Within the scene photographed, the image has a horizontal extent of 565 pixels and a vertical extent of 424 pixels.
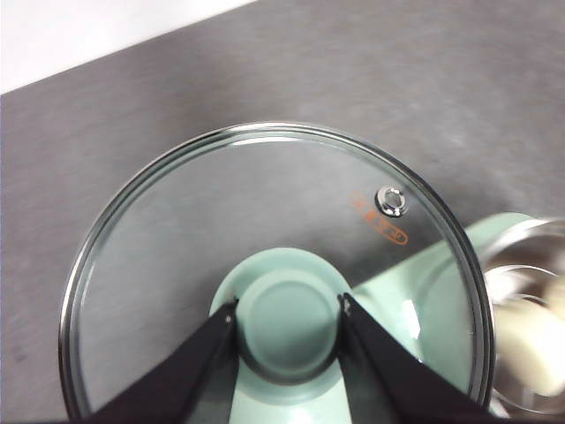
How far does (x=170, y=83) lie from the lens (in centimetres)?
46.9

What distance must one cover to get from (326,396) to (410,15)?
0.514 m

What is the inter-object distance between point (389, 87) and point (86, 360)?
0.437 meters

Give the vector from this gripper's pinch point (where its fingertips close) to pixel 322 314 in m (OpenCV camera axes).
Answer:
(0.008, -0.003, -0.018)

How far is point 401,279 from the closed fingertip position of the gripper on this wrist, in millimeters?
63

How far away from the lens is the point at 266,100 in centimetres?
46.7

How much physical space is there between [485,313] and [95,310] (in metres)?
0.143

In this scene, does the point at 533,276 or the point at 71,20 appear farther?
the point at 71,20

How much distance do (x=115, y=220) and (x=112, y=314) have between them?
0.119ft

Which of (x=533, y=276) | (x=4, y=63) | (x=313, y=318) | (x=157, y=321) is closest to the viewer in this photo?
(x=313, y=318)

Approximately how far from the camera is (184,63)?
47.8 cm

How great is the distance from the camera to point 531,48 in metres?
0.508

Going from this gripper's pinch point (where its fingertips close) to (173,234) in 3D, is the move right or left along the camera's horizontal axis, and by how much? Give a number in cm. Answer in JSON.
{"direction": "left", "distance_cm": 4.9}

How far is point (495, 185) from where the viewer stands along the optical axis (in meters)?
0.445

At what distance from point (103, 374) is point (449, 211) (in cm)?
14.5

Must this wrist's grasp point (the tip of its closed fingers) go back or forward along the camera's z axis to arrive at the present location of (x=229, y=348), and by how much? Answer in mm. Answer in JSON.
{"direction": "back", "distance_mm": 21}

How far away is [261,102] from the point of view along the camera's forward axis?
18.36 inches

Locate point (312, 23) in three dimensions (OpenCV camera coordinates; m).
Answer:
(0.030, -0.238, 0.507)

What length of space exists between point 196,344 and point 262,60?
1.469 feet

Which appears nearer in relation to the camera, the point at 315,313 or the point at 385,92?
the point at 315,313

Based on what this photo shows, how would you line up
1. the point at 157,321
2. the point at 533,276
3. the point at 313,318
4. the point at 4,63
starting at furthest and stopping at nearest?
the point at 4,63, the point at 533,276, the point at 157,321, the point at 313,318

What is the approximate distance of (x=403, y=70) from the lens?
48.9cm

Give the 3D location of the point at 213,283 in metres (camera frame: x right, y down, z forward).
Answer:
(-0.032, 0.030, 0.172)

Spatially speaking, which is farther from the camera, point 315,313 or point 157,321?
point 157,321

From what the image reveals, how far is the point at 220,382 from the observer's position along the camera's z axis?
96mm

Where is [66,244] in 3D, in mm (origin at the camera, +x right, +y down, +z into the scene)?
(-222, 32, 403)

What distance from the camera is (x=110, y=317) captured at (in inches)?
6.04
